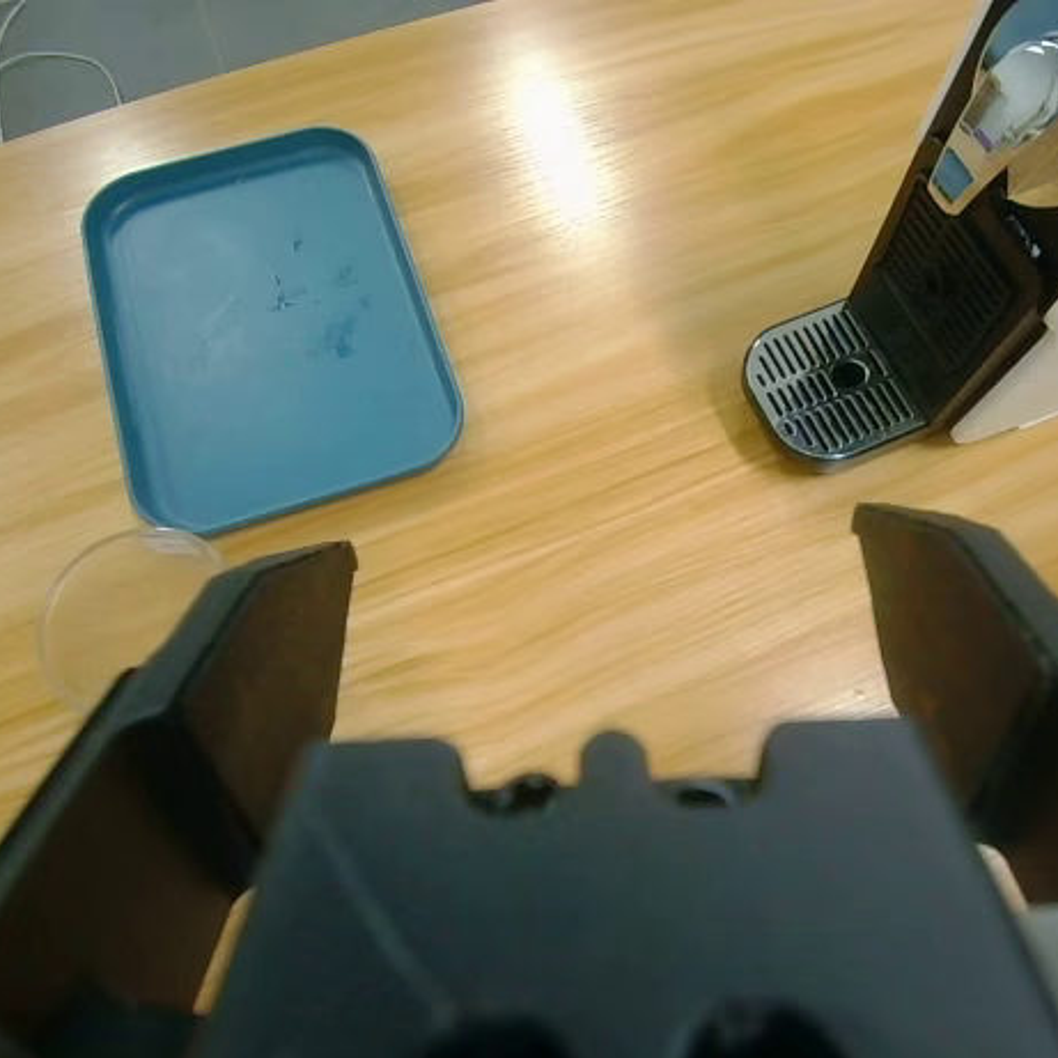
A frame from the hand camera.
From the image, the width of the blue tray is estimated at 17 cm.
The distance between the camera and the blue tray comes out to 37 cm.
